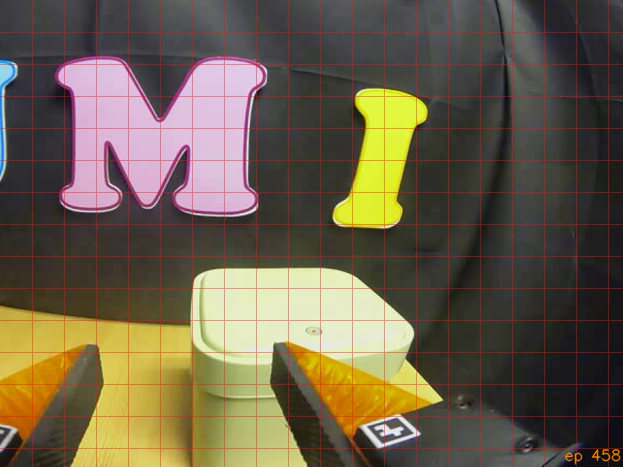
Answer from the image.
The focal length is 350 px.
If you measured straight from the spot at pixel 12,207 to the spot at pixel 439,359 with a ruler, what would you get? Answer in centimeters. 111.9
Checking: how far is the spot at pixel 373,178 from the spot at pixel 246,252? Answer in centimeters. 29.2
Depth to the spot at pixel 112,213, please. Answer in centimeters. 53.0
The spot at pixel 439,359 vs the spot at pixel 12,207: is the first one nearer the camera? no
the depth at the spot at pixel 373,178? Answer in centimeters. 65.2
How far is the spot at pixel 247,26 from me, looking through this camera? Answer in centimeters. 46.8
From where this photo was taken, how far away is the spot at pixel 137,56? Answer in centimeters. 42.6
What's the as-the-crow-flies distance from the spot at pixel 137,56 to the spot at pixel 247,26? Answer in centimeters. 19.2
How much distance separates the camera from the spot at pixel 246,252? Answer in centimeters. 64.7
